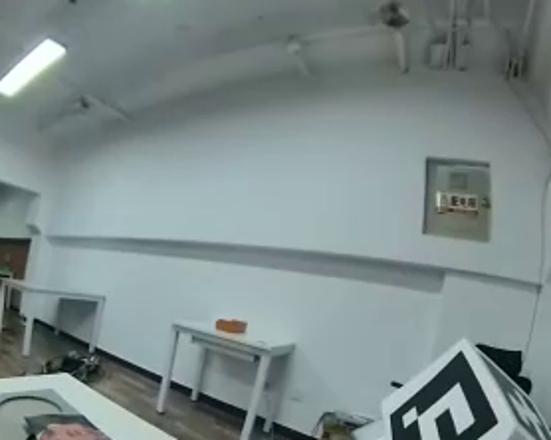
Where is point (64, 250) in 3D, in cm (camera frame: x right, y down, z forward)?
(-285.6, 29.5, 346.7)

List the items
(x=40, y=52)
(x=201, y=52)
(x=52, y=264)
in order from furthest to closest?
(x=52, y=264)
(x=201, y=52)
(x=40, y=52)

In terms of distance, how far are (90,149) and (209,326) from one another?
3.17 metres

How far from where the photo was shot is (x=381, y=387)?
6.554 ft

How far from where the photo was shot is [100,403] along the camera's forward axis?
0.41 metres

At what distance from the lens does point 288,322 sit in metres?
2.34

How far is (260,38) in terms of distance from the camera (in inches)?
103.83

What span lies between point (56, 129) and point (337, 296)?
4472mm

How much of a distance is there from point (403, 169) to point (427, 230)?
0.47 m

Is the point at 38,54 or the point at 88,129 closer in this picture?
the point at 38,54

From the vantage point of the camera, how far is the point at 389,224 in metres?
2.28

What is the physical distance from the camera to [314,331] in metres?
2.26

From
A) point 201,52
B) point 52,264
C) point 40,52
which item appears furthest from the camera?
point 52,264

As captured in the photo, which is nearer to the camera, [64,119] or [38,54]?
[38,54]

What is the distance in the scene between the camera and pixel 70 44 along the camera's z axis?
2.61m

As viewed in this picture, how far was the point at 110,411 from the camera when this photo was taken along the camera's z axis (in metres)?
0.39

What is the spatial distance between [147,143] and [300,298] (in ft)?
7.93

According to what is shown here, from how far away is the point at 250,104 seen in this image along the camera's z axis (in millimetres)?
2994

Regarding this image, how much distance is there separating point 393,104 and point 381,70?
35.8 cm

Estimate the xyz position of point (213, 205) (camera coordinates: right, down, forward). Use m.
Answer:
(-0.556, -0.148, 2.792)

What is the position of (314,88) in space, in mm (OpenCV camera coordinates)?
(377, -1160, 2818)

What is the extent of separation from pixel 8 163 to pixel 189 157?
2.81 meters

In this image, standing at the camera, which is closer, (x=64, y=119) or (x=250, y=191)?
(x=250, y=191)
